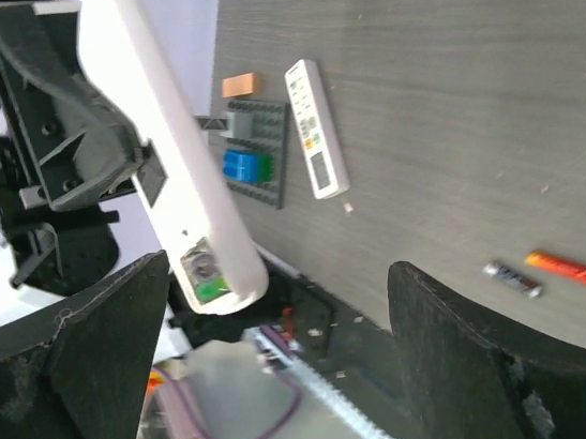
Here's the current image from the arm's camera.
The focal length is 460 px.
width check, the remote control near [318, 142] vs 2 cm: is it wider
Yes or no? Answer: yes
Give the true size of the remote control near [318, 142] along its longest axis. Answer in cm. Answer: close to 15.2 cm
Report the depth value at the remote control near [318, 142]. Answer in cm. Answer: Its depth is about 48.0 cm.
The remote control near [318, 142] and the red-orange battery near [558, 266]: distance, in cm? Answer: Around 25.1 cm.
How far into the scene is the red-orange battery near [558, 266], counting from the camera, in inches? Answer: Its depth is about 12.2 in.
